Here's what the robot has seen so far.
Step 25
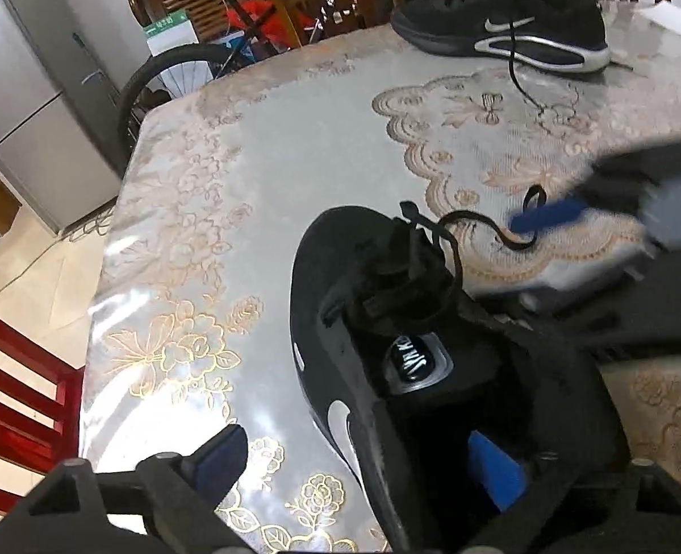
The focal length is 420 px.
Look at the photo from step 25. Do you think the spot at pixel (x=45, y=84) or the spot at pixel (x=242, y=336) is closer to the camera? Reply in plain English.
That would be the spot at pixel (x=242, y=336).

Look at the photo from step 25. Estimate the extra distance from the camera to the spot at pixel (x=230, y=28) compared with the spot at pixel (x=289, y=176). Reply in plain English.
Looks like 50.2 inches.

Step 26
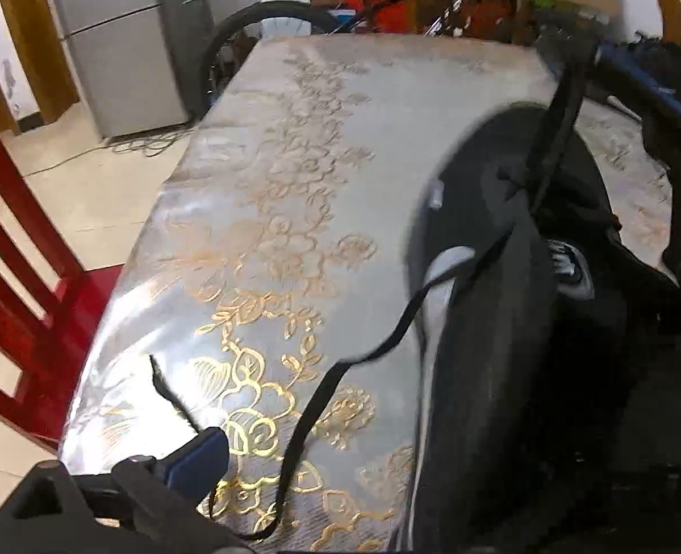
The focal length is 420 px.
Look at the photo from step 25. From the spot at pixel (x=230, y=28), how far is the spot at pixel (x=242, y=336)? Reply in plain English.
~74.1 inches

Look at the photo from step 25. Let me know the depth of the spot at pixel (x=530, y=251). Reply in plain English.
The camera is 11.0 inches from the spot at pixel (x=530, y=251).

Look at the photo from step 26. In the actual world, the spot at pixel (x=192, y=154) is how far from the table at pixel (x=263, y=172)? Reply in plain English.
3.4 inches or so.

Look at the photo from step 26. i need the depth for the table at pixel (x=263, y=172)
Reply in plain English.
Close to 13.4 inches.

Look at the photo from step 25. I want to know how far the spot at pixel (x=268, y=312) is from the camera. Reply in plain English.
It's roughly 12.0 inches from the lens.

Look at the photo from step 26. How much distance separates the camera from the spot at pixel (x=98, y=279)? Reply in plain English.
That's 29.9 inches.

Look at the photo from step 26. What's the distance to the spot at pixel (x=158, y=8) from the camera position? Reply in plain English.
It's about 55.5 inches away.

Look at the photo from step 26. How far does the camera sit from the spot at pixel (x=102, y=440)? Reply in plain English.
7.7 inches, roughly.

